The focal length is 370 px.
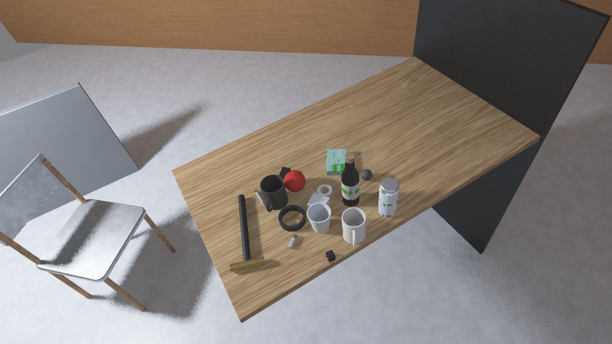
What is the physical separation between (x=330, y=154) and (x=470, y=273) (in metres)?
1.212

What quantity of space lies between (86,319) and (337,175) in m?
1.785

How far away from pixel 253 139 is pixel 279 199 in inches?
15.62

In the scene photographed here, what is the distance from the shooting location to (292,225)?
48.54 inches

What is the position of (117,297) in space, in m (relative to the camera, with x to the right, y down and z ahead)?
(-1.126, 0.750, 2.185)

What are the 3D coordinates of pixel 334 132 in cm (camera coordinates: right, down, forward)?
(11.9, -16.8, 153.7)

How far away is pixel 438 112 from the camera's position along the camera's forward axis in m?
1.541

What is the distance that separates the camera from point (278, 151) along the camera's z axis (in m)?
1.498

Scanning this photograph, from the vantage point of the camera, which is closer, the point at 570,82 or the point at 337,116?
the point at 570,82

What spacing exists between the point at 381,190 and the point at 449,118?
1.899ft

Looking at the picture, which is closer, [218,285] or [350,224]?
[350,224]

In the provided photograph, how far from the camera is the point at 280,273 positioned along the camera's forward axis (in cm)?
115.2

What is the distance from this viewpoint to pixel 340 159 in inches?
55.08

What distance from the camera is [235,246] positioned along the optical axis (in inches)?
48.58

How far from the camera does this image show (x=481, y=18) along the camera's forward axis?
1389 mm

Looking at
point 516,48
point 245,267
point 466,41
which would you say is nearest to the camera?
point 245,267

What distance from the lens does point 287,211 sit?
1.297 m
